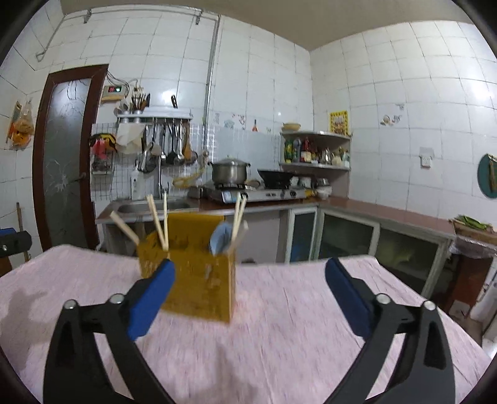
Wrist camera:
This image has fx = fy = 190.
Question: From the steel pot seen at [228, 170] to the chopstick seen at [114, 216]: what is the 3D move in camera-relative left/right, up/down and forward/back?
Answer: Left 0.060 m, then down 0.245 m, then back 1.037 m

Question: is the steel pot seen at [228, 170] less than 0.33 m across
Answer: Yes

